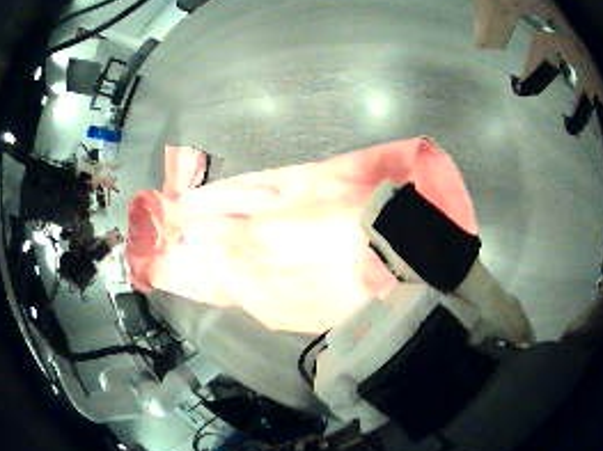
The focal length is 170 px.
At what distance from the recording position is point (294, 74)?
17.7 centimetres

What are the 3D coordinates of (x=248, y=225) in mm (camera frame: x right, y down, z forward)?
(-67, 1, 215)

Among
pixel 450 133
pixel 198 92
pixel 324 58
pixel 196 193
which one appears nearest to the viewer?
pixel 450 133

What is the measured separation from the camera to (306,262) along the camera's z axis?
19.7 cm

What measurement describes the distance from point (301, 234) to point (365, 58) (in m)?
0.229

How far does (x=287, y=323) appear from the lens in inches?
7.99

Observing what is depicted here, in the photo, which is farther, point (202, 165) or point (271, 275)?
point (202, 165)

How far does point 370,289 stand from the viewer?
173mm

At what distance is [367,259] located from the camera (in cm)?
17.0

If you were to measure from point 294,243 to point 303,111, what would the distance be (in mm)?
160

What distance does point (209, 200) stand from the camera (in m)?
0.216

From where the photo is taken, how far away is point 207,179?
25.9cm

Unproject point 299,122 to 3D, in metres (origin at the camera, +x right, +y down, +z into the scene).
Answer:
(-0.004, -0.123, 0.184)

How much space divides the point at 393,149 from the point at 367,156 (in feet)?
0.066

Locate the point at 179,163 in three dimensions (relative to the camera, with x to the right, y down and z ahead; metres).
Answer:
(-0.234, -0.111, 0.274)

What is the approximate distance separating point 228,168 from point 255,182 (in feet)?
0.239

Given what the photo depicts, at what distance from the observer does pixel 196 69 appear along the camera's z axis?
10.38 inches

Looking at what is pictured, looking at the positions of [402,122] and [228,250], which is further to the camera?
[228,250]

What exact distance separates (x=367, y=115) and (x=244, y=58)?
0.251 m

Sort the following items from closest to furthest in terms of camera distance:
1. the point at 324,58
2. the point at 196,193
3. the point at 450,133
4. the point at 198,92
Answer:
the point at 450,133 < the point at 324,58 < the point at 196,193 < the point at 198,92

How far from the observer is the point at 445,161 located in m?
0.111

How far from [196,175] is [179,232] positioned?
10.1cm

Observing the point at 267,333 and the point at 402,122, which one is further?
the point at 267,333
